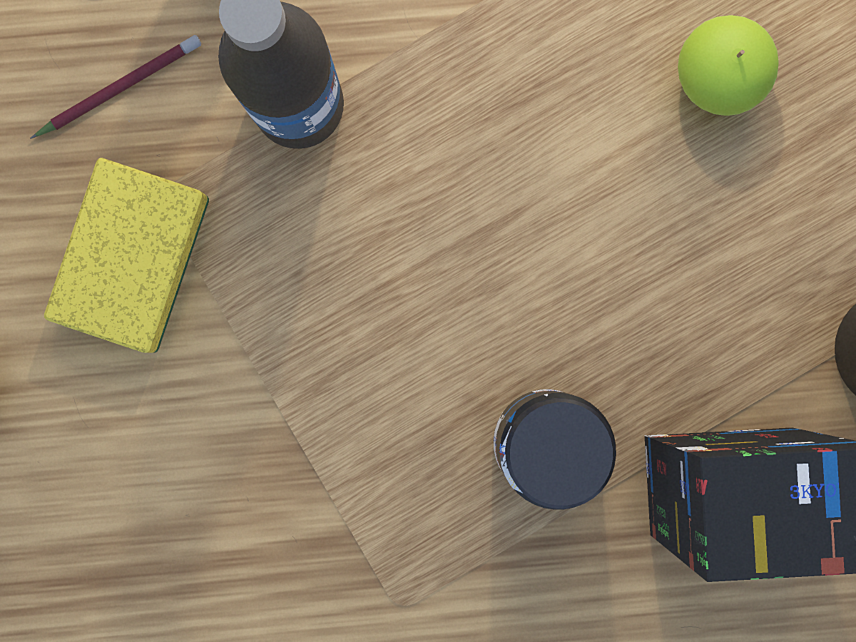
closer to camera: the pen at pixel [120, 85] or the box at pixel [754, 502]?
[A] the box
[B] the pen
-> A
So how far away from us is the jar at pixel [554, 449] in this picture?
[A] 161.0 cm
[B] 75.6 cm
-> B
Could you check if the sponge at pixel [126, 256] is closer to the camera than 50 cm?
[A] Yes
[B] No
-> B
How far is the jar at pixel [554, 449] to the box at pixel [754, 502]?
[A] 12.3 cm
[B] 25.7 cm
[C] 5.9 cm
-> A
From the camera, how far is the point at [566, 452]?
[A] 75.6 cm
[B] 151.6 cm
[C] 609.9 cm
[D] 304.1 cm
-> A
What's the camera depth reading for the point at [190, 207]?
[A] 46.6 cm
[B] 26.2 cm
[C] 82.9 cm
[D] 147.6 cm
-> C
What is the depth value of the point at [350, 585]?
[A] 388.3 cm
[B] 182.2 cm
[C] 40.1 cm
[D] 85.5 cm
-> D
